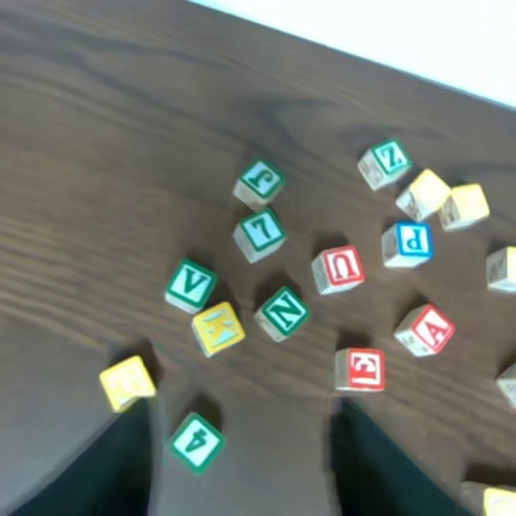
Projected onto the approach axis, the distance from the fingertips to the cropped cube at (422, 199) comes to 12 in.
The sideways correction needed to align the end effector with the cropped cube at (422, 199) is 6 in to the right.
